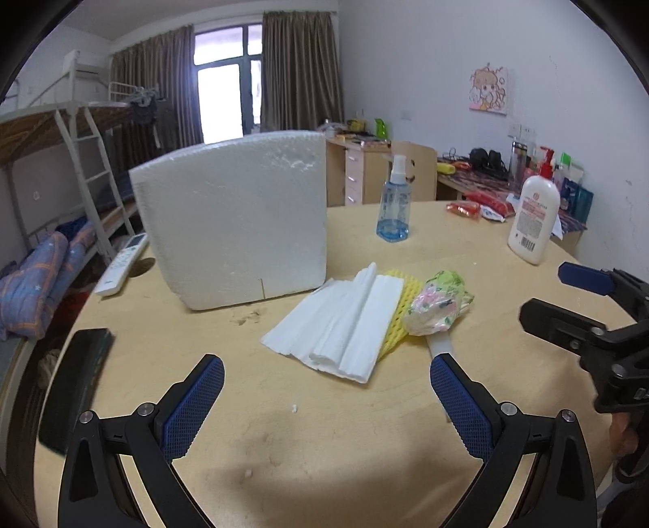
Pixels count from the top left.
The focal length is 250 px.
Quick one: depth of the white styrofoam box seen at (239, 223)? approx. 20.4cm
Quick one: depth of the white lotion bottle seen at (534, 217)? approx. 28.8cm
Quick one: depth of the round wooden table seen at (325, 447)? approx. 14.1cm
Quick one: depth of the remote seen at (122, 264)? approx. 29.8cm
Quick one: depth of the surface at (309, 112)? approx. 286.9cm
